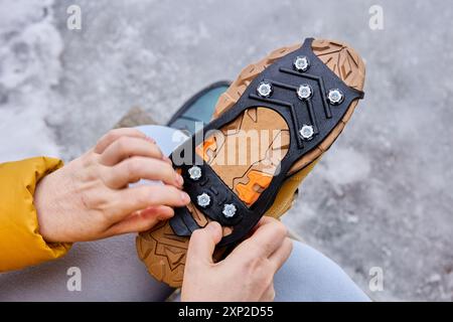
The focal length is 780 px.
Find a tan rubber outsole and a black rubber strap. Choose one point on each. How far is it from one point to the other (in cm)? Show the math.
Tan rubber outsole: pixel (241, 176), depth ≈ 71.0 cm
Black rubber strap: pixel (297, 143), depth ≈ 70.4 cm
Gap across the image ≈ 5.9 cm
Depth gap = 71.0 − 70.4 = 0.6 cm
Distance = √(gap across the image² + depth gap²) = √(5.9² + 0.6²) = 5.9 cm
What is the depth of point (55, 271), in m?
0.716
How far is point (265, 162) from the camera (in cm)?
70.7
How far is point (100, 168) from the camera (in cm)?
65.9
